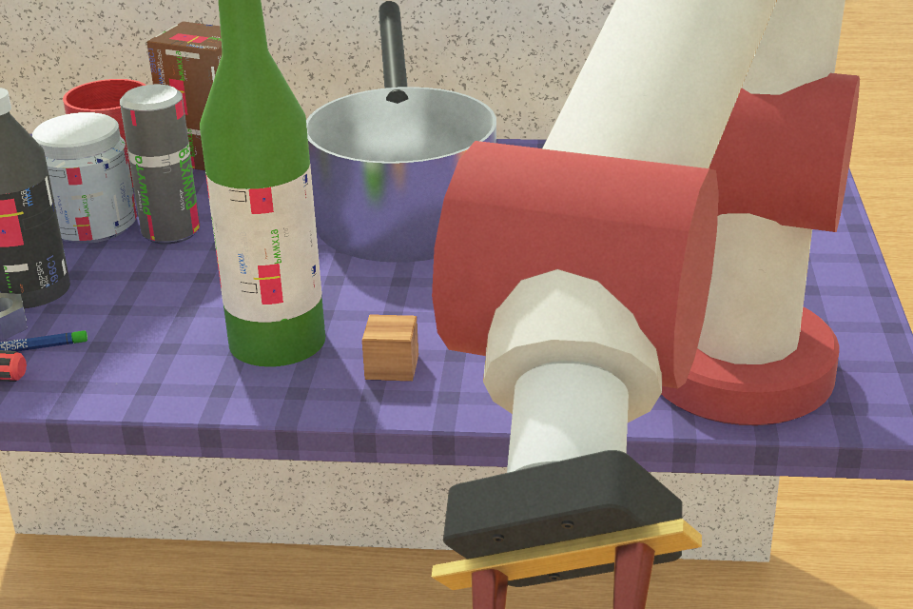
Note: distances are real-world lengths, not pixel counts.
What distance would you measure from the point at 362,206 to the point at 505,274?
550 mm

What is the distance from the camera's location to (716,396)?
3.081ft

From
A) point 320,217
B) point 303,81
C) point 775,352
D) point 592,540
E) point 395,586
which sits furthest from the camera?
point 395,586

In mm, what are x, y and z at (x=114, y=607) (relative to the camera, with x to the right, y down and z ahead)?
(-459, 406, 1811)

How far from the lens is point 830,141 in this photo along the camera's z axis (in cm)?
84.7

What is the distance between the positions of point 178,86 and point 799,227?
65.7 centimetres

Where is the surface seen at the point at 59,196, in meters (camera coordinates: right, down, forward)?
(-0.349, -0.095, 1.186)

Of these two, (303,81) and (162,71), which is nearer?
(162,71)

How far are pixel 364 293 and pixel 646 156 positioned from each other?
51.7 centimetres

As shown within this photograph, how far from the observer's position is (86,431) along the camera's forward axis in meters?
0.979

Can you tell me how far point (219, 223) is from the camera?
0.982 m

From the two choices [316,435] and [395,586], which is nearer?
[316,435]

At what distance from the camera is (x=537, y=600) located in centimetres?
180.1

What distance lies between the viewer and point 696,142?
65.8 centimetres

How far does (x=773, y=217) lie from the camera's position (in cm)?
89.0

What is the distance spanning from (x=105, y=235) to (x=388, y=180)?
0.900 ft

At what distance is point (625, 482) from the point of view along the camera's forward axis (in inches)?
21.08
